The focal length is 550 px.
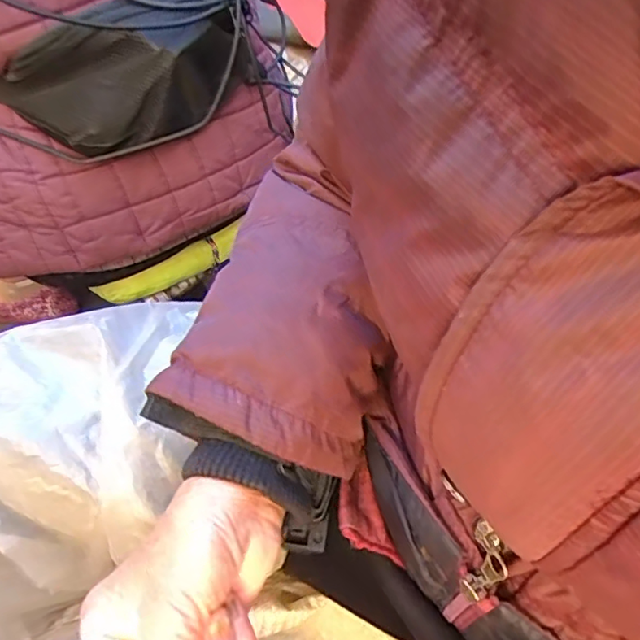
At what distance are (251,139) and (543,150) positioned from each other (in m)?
0.63

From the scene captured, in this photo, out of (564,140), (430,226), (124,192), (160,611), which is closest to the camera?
(564,140)

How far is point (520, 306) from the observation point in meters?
0.12

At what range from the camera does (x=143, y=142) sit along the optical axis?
57.0 centimetres

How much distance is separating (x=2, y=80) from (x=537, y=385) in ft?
1.97

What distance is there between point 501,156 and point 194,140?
1.880 feet

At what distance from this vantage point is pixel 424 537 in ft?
0.84

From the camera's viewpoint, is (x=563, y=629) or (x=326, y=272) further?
(x=326, y=272)

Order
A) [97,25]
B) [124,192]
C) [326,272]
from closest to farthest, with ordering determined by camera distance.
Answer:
[326,272], [97,25], [124,192]

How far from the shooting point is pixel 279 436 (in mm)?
250

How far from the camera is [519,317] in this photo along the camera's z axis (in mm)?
124

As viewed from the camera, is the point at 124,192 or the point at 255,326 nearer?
the point at 255,326

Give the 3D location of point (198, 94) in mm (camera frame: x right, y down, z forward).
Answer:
(-128, -237, 577)

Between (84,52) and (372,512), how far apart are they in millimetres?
488

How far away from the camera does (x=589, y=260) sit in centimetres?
11.5

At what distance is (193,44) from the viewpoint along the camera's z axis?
0.53 metres

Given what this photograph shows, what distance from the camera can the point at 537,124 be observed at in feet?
0.39

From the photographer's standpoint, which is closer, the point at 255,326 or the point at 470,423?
the point at 470,423

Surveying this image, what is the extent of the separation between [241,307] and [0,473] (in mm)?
173

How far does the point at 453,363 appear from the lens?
0.465ft

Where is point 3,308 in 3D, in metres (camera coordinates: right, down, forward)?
(-0.548, -0.020, 0.953)

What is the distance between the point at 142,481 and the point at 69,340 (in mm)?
101

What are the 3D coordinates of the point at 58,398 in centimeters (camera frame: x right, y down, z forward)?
(-15.3, 4.6, 32.2)
